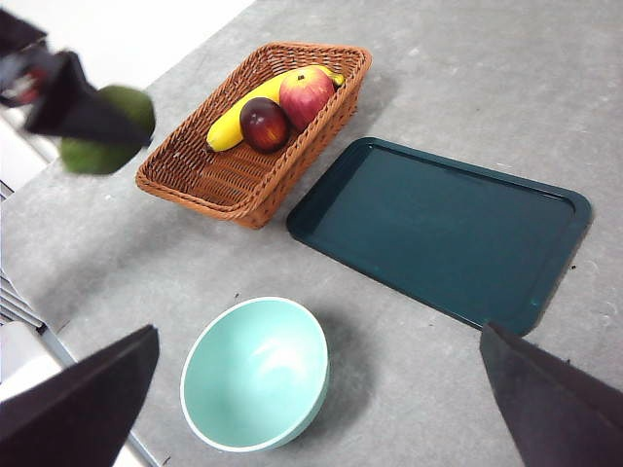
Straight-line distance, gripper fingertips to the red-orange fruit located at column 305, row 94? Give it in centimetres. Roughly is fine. Straight-line range from the fingertips to the red-orange fruit located at column 305, row 94: 44 cm.
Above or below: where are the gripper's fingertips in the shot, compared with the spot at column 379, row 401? The gripper's fingertips appear above the spot at column 379, row 401 in the shot.
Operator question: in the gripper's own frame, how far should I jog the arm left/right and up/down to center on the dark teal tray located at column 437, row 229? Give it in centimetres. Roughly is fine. In the gripper frame, pointing the fingers straight at the dark teal tray located at column 437, row 229 calls for a shift of 12 cm right and 8 cm down.
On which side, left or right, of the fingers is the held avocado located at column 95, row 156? Aligning the TCP with the held avocado located at column 95, row 156 requires a shift to the left.
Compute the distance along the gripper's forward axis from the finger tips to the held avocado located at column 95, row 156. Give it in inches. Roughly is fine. The approach depth from the fingertips to the held avocado located at column 95, row 156 is about 10 in.
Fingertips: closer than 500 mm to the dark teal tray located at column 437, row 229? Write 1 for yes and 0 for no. 1
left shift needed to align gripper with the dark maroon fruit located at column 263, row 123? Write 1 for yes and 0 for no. 1
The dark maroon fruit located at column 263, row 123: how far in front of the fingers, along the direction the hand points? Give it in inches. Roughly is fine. In the pointing direction, the distance still to close between the jaws and the dark maroon fruit located at column 263, row 123 is 17 in.
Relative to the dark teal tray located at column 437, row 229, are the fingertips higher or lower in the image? The fingertips are lower in the image.
